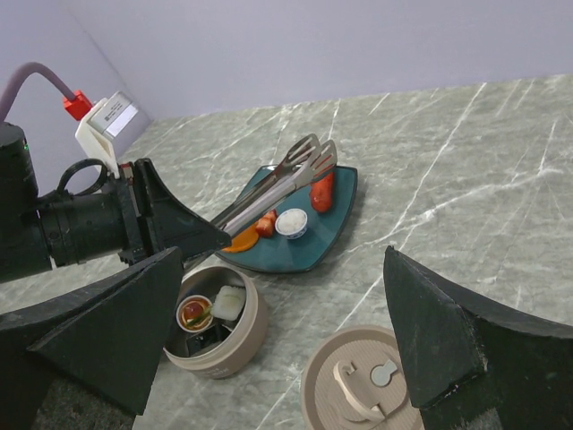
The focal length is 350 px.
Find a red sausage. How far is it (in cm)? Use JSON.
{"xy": [320, 190], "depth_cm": 45.6}
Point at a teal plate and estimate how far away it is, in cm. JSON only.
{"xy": [277, 254], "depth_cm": 44.4}
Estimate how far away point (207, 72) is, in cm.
75.5
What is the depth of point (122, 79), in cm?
88.1
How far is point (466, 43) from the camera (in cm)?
51.3
